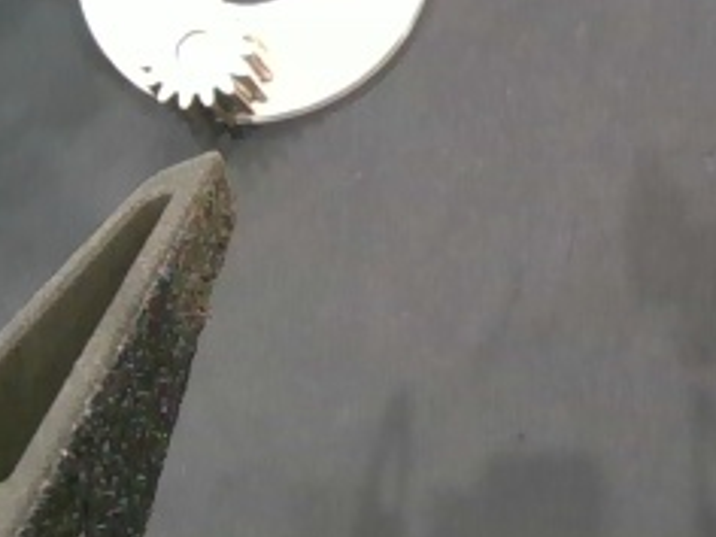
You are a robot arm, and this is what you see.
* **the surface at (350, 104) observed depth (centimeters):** 37.3
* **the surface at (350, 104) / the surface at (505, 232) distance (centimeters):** 7.6
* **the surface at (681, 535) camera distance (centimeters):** 32.3
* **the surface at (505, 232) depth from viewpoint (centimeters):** 35.3
